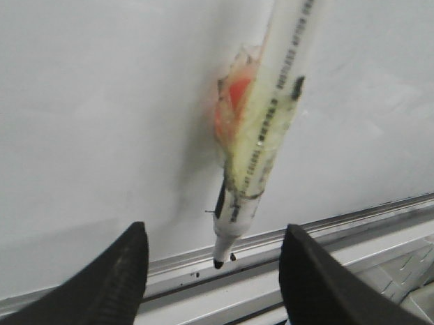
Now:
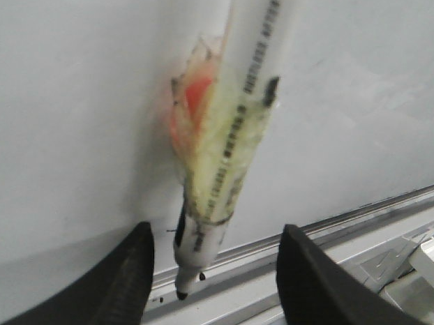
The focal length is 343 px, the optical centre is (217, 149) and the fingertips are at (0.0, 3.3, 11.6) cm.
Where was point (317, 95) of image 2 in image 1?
[340, 97]
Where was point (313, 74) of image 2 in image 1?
[337, 78]
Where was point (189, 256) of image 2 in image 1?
[226, 226]
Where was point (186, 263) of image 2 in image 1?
[224, 232]
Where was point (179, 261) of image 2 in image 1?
[218, 232]
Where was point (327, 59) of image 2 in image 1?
[350, 66]
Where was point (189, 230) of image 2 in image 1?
[227, 203]
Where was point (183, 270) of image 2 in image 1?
[221, 240]
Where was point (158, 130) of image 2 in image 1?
[204, 121]
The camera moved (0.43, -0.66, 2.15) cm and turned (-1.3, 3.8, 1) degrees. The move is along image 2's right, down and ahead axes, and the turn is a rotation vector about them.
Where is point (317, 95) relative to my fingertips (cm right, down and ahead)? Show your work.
Match in image 1: (340, 97)
Lens distortion: small
Without the rotation = (340, 97) rotated by (1.3, -3.8, -1) degrees = (314, 88)
Parallax in y = 88 - 95 = -7 px, too small to triangulate
Depth ≈ 12.9 cm
Right of the camera = (x - centre x) * depth / focal length = (317 - 217) * 12.9 / 343 = 3.8 cm
Down from the camera = (y - centre y) * depth / focal length = (95 - 149) * 12.9 / 343 = -2.0 cm
From the fingertips = (right, down, depth) - fingertips = (3.8, -2.0, 12.9) - (0.0, 3.3, 11.6) = (3.8, -5.3, 1.3) cm
Between the fingers? no
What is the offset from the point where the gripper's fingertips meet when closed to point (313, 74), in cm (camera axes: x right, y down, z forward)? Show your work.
Match in image 1: (337, 78)
Lens distortion: small
Without the rotation = (337, 78) rotated by (1.3, -3.8, -1) degrees = (311, 70)
Parallax in y = 70 - 74 = -4 px, too small to triangulate
Depth ≈ 12.1 cm
Right of the camera = (x - centre x) * depth / focal length = (313 - 217) * 12.1 / 343 = 3.4 cm
Down from the camera = (y - centre y) * depth / focal length = (74 - 149) * 12.1 / 343 = -2.6 cm
From the fingertips = (right, down, depth) - fingertips = (3.4, -2.6, 12.1) - (0.0, 3.3, 11.6) = (3.4, -5.9, 0.5) cm
Between the fingers? no
